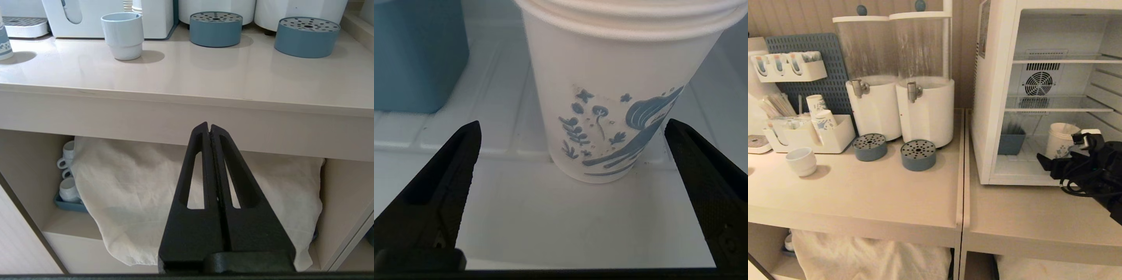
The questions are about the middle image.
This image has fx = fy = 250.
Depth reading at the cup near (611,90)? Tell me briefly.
The depth is 0.080 metres.
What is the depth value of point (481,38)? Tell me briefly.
It's about 0.227 metres away.
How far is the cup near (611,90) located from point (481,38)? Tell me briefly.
Just about 0.187 metres.
